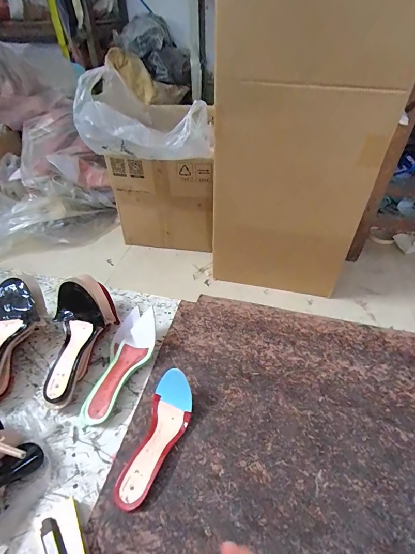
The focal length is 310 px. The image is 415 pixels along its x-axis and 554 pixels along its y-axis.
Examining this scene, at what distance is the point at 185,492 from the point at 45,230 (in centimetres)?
79.7

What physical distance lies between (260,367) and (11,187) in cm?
100.2

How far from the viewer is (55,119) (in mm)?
1067

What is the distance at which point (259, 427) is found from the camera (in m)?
0.568

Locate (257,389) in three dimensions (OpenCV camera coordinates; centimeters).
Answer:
(10.2, 22.8, 62.3)

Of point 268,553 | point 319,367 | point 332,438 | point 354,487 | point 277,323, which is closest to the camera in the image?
point 268,553

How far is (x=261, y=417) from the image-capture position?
0.581 meters

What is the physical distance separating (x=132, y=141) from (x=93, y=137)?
8.8 centimetres

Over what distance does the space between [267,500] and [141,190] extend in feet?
2.407

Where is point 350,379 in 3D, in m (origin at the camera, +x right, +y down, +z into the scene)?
(0.297, 0.212, 0.636)

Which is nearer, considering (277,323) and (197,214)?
(277,323)

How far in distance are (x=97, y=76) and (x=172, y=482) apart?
0.852m

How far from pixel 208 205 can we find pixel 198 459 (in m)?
0.598

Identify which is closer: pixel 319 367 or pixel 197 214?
pixel 319 367

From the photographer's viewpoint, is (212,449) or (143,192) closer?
(212,449)

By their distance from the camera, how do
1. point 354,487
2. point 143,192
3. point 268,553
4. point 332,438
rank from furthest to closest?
point 143,192 > point 332,438 > point 354,487 > point 268,553

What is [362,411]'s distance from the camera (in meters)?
0.586

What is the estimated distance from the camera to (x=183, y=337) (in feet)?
2.344

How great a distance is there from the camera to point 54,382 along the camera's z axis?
59.1 cm

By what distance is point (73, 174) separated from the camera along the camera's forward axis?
1.054 metres

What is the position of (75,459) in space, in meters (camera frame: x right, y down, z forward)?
(-0.229, 0.318, 0.539)

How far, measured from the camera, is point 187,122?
0.687m

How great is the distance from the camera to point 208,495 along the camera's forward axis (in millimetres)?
495
